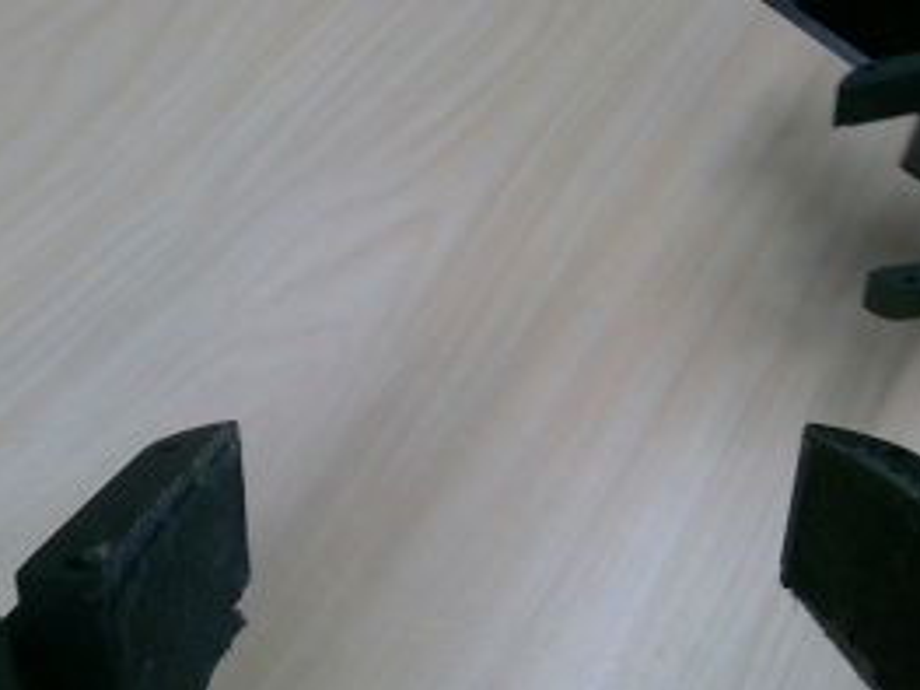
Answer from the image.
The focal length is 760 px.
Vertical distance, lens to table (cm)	22.0
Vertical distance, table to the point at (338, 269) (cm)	0.0
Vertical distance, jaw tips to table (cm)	11.8
